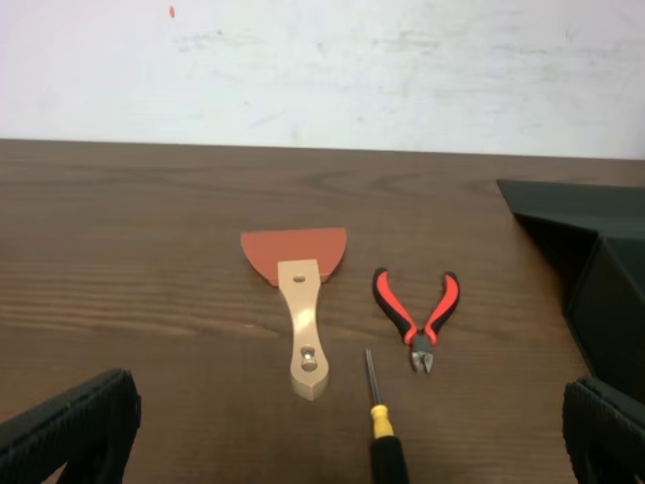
Taken left-right from the claw, the screwdriver is located 19 millimetres right.
Taken left-right from the claw, the wooden handle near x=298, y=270 is located 46 millimetres left.
Counting only the direction the gripper points, the screwdriver is ahead of the jaw tips by 93 millimetres.
Along the tool axis, the wooden handle sits beyond the tool tip by 248 millimetres.
In the wrist view, the vertical jog that puts the tool tip in line with the screwdriver is 139 millimetres down.
